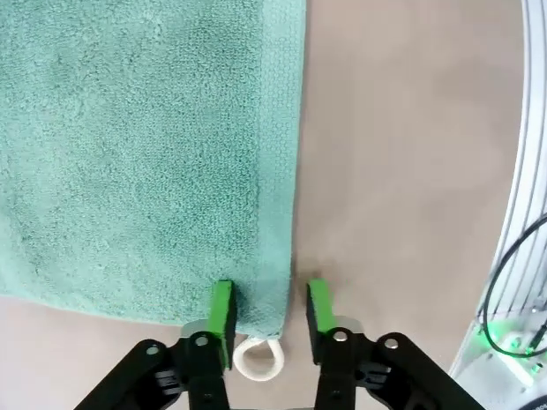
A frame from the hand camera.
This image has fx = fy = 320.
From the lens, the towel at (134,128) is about 12.8 centimetres away.
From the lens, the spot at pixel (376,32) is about 11.7 centimetres away.
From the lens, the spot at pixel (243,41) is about 11.8 centimetres away.
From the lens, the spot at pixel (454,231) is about 14.6 centimetres away.
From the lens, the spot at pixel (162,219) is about 14.1 centimetres away.
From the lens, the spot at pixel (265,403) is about 18.2 centimetres away.
